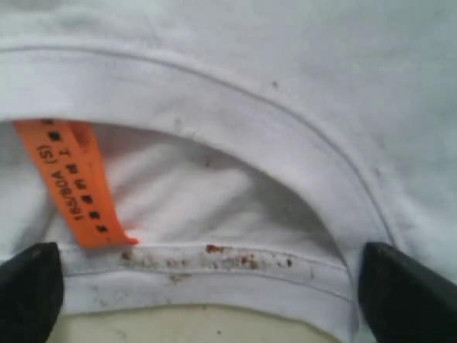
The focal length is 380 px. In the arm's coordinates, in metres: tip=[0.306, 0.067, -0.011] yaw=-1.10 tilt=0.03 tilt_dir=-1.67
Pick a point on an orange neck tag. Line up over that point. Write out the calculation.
Orange neck tag: at (74, 182)
Spot straight below the gripper: (214, 270)
Offset right in the picture ≈ -0.038 m
Offset up in the picture ≈ 0.032 m
Picture right, in the arm's axes = (cos(yaw), sin(yaw)) = (cos(-1.10), sin(-1.10)) = (0.454, -0.891)
Picture up, in the arm's axes = (-sin(yaw), cos(yaw)) = (0.891, 0.454)
Move = offset right × picture right + offset up × picture up = -0.038 × (0.454, -0.891) + 0.032 × (0.891, 0.454) = (0.011, 0.048) m
Target = tip + move = (0.306, 0.067) + (0.011, 0.048) = (0.317, 0.115) m
Distance to move = √(0.011² + 0.048²) = 0.049 m
Lined up before moving (within 0.02 m)? 0.049 ≥ 0.02, so no
